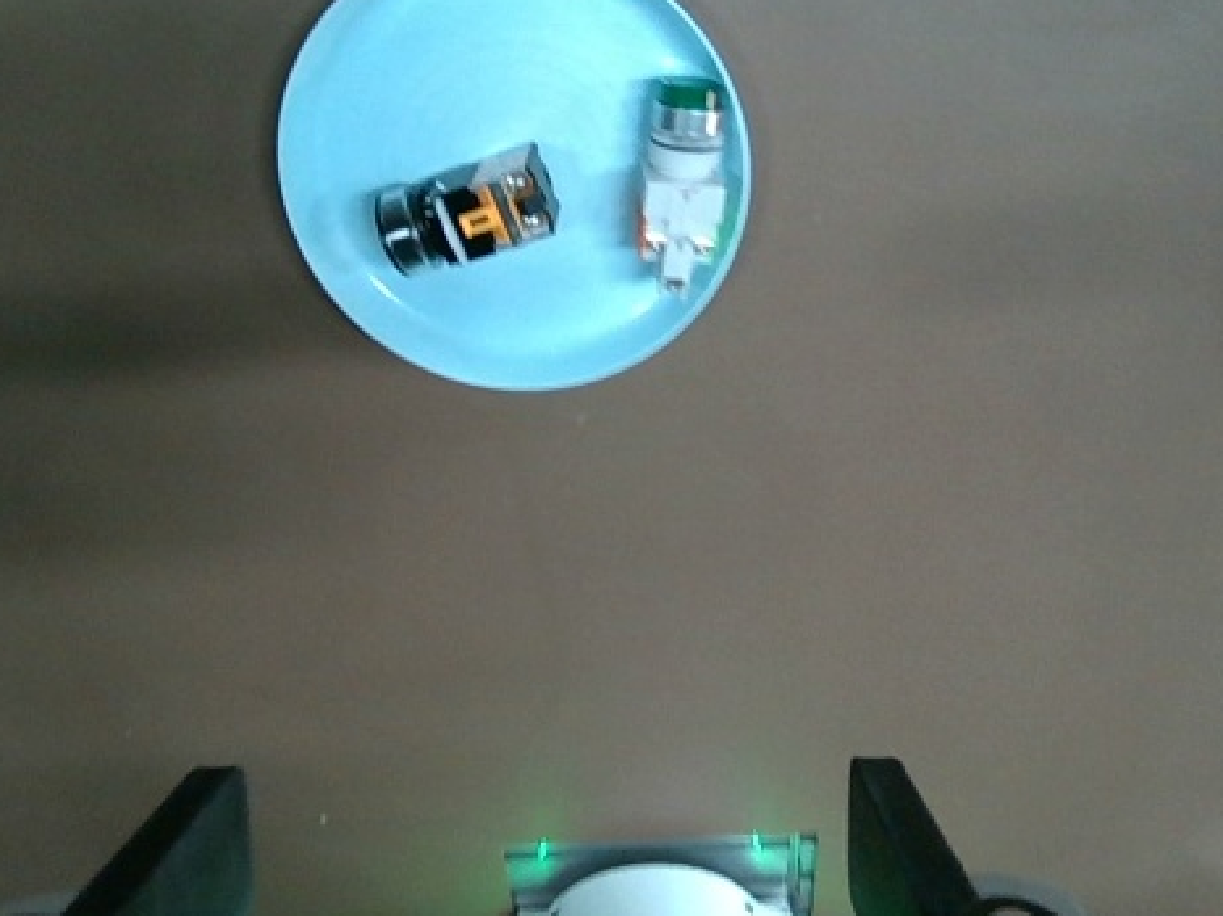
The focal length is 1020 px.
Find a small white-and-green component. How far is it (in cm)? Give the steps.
Location: (683, 182)
Edges: (682, 80), (682, 290)
Apparent size = 290 - 80 = 210 px
Actual size ≈ 7.9 cm
Distance = focal length · actual size / apparent size = 1020 · 7.9 / 210 = 38.4 cm
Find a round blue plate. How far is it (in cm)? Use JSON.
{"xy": [363, 85], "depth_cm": 39.5}
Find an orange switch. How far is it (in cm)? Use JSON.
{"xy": [468, 219], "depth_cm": 39.0}
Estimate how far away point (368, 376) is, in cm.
46.5
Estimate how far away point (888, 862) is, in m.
0.126
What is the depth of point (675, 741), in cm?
58.7
